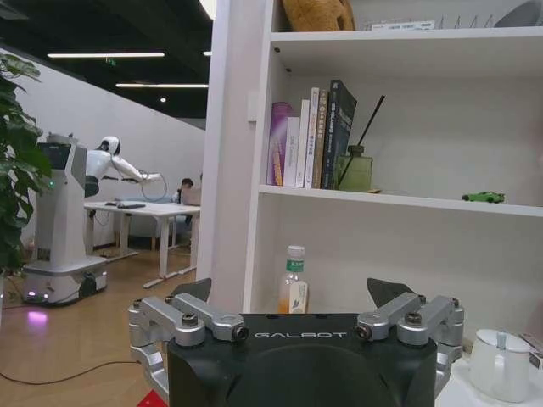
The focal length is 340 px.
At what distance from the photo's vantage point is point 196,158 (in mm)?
6234

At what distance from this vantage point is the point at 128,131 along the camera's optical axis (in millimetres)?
4679

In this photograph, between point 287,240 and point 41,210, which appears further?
point 41,210

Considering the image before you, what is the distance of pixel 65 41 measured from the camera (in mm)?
6237

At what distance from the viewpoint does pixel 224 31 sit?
1.025 meters

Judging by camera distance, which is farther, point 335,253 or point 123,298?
point 123,298

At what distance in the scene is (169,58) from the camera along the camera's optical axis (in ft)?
21.356

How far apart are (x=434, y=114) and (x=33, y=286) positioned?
9.622 ft

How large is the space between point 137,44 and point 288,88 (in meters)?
6.584

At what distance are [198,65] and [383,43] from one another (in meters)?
6.318

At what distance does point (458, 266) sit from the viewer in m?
0.897

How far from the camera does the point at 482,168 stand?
0.873 meters

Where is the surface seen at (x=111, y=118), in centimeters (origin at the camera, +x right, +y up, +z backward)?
(-212.2, 118.9, -440.7)

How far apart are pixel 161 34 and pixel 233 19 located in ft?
17.185

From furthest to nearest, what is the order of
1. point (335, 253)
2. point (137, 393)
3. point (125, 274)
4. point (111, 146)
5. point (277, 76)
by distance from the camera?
point (125, 274), point (111, 146), point (137, 393), point (335, 253), point (277, 76)

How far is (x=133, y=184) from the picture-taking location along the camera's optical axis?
443.2 centimetres

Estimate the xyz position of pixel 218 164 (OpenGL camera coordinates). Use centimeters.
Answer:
(-16.7, 13.5, -105.2)

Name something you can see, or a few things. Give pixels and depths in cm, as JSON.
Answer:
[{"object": "car", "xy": [483, 197], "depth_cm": 71.6}]
